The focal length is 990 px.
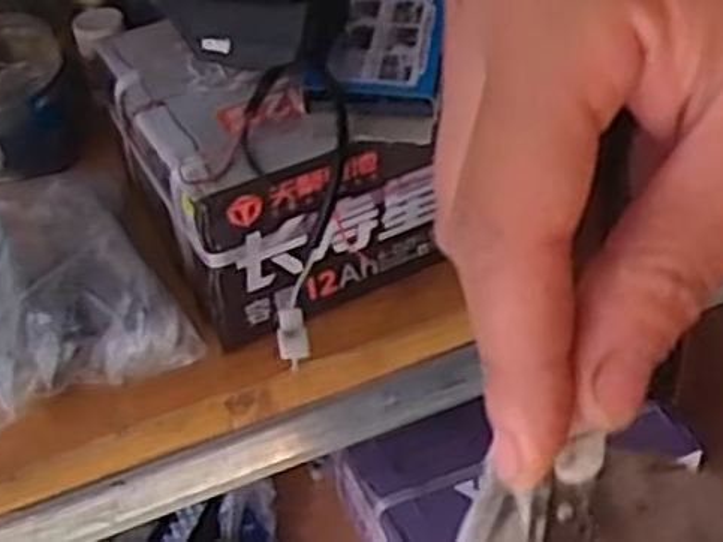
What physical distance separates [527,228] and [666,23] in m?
0.040

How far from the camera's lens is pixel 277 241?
604mm

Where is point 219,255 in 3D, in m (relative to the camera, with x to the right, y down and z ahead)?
(-0.085, -0.009, 0.589)

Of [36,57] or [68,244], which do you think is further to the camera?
[36,57]

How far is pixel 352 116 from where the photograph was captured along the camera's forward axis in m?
0.589

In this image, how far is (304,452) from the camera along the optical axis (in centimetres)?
64.3

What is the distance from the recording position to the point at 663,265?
0.177 metres

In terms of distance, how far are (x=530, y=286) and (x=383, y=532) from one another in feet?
2.612

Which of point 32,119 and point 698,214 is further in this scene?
point 32,119

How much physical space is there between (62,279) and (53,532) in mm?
152

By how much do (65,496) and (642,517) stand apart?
1.510 ft

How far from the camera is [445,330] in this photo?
2.154 feet

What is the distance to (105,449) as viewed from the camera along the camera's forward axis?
23.31 inches

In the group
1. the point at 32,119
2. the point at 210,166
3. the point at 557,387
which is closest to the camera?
the point at 557,387

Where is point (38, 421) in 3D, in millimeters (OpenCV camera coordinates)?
(-196, 91, 595)

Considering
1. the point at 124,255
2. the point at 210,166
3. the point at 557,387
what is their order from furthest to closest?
1. the point at 124,255
2. the point at 210,166
3. the point at 557,387

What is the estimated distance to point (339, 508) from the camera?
3.490 feet

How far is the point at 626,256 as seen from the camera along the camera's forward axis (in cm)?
18.0

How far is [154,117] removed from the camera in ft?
1.992

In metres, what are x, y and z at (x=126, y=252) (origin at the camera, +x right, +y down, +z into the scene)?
(-0.151, -0.012, 0.634)

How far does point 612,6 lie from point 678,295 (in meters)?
0.052

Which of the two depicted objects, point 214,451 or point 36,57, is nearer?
point 214,451

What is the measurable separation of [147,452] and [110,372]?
5.9 centimetres
